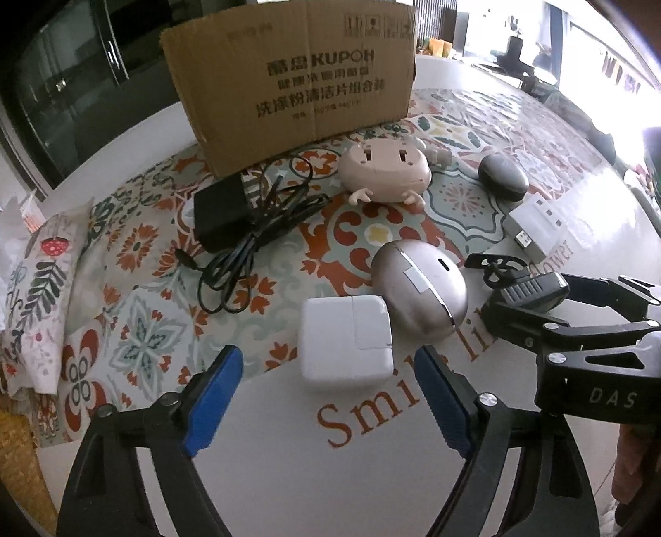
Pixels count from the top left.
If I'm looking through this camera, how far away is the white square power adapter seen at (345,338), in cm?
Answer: 11.3 centimetres
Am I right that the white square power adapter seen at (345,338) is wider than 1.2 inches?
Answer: Yep
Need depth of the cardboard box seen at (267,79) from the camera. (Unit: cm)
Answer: 14.7 centimetres
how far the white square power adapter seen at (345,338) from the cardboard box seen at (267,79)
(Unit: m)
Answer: 0.194 metres
